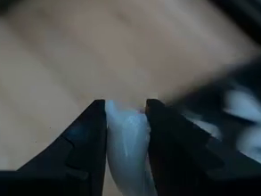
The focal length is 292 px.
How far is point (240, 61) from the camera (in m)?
0.217
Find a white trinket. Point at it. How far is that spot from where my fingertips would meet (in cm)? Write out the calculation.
Where the fingertips would meet: pixel (125, 111), depth ≈ 10.9 cm
White trinket: pixel (127, 145), depth ≈ 9.5 cm
Ahead = object depth - fingertip depth = 9.5 - 10.9 = -1.4 cm
Right of the fingertips ≈ -0.1 cm
Down from the fingertips ≈ 0.9 cm
Total distance = sqrt(ahead^2 + right^2 + down^2) = sqrt((-1.4)^2 + (-0.1)^2 + 0.9^2) = 1.7 cm
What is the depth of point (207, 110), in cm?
18.7
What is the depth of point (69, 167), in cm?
6.0
